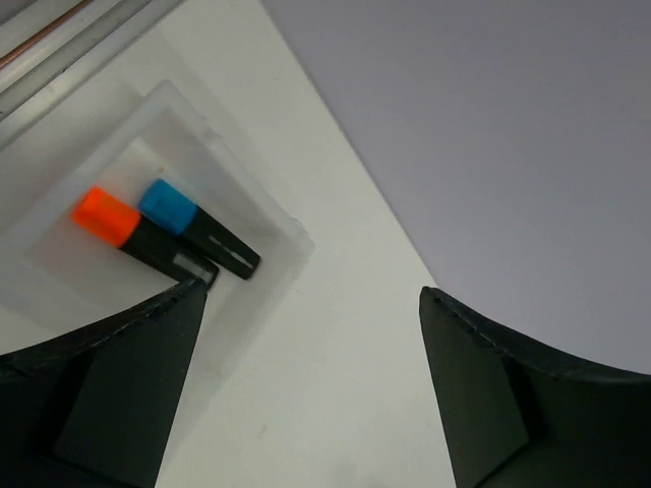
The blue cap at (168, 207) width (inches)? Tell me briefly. To grasp the blue cap at (168, 207), the gripper must open about 1.3 in.
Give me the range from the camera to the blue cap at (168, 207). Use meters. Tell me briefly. The estimated depth of the blue cap at (168, 207) from the camera is 0.273 m.
